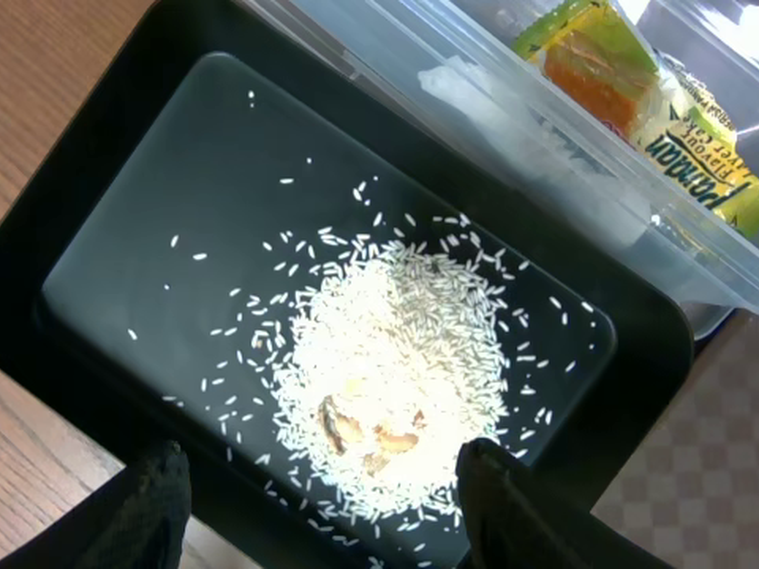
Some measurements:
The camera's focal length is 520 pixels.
| the black tray at (52, 334) sideways distance from gripper (cm) | left by 13.4 |
| jaw tips to the black tray at (52, 334) forward along the approach axis (cm) | 15.0 |
